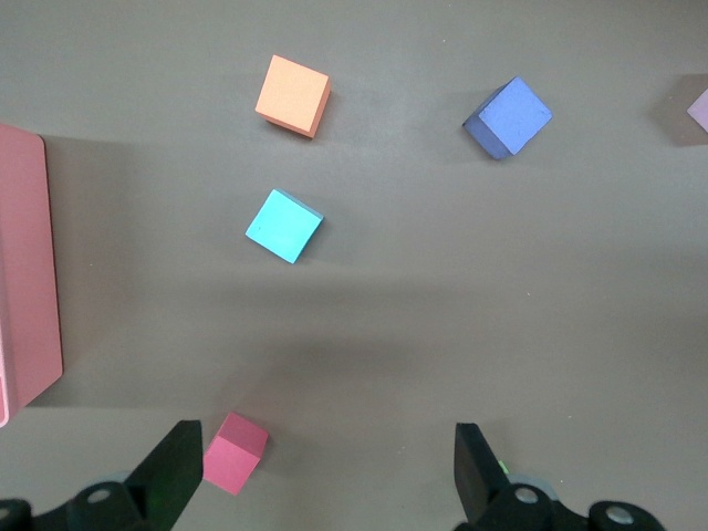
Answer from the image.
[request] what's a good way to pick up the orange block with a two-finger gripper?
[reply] grip it by two opposite sides
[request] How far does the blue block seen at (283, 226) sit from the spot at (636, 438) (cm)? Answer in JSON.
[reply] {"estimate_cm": 56.2}
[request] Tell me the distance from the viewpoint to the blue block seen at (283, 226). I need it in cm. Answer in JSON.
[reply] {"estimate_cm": 46.5}
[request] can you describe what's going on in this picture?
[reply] a few colourful blocks are scattered across a plain grey surface, with a larger pink object at the left edge. two black gripper fingers poke in from the bottom, and one of the blocks is right by the left finger.
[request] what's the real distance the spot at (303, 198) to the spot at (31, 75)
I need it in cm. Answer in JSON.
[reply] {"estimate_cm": 33.8}
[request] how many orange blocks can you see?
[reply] there's just one orange block.
